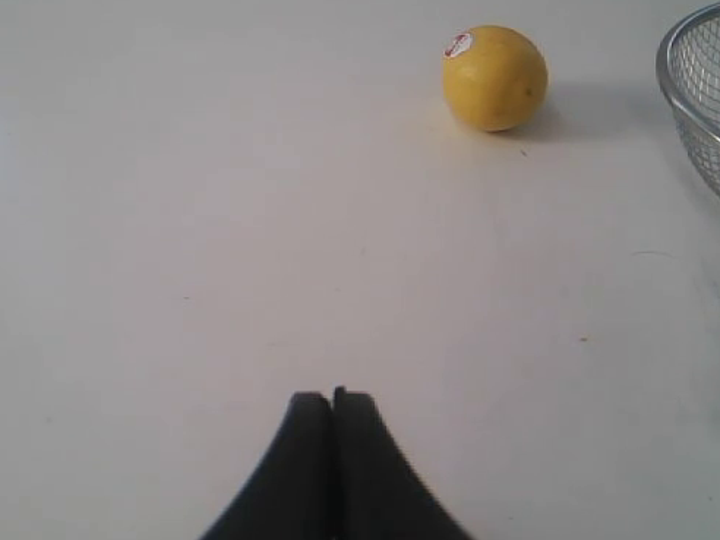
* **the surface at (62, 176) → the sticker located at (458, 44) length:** 228 mm
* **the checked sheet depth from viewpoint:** not in view
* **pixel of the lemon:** (499, 81)
